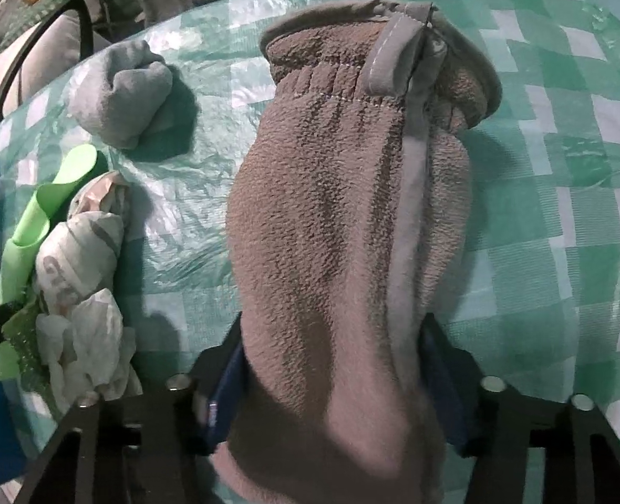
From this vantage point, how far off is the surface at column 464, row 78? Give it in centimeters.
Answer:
Seen from the camera, the surface at column 464, row 78 lies at a depth of 8.8 cm.
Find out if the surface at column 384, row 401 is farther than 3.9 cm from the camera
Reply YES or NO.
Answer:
YES
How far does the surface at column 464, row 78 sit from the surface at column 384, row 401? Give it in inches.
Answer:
The estimated distance from the surface at column 464, row 78 to the surface at column 384, row 401 is 4.3 in.
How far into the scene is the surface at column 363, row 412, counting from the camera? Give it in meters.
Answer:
The camera is separated from the surface at column 363, row 412 by 0.096 m.
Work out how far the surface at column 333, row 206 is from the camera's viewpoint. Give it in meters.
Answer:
The surface at column 333, row 206 lies at roughly 0.095 m from the camera.
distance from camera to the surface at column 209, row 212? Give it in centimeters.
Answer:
The distance from the camera to the surface at column 209, row 212 is 15.1 cm.
